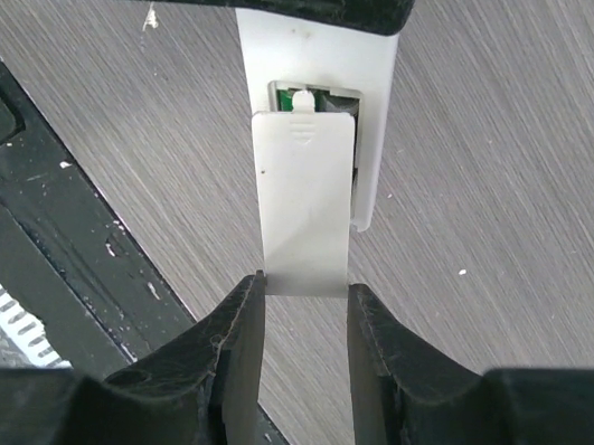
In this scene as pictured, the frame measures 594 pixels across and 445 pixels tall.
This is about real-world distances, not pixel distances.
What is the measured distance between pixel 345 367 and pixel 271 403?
67mm

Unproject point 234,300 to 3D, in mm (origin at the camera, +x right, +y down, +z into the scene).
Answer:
(-15, 19, 119)

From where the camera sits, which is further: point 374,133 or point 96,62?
point 96,62

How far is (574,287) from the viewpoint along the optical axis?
355 millimetres

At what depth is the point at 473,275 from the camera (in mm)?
355

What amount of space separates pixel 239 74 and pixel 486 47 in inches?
6.46

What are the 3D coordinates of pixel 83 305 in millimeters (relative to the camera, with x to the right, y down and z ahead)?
(-159, 63, 366)

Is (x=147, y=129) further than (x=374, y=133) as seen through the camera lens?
Yes

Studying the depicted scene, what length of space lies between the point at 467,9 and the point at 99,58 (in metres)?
0.24

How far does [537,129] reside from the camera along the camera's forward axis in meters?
0.33

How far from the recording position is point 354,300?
0.393 ft

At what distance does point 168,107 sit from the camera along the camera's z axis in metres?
0.33

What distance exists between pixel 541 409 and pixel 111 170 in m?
0.35

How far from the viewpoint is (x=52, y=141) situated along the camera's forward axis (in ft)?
1.11

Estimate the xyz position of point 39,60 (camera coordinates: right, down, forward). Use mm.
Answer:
(-170, -107, 328)

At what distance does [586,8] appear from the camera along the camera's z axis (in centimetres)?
30.9

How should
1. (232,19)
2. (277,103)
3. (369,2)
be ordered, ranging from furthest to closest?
(232,19), (277,103), (369,2)

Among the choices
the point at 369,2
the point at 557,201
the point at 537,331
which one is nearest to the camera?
the point at 369,2

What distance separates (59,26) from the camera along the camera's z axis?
32.2cm

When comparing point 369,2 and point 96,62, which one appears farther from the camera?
point 96,62

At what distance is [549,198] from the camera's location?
1.114ft

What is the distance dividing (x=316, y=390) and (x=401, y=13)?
341 mm

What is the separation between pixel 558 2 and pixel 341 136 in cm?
27.4
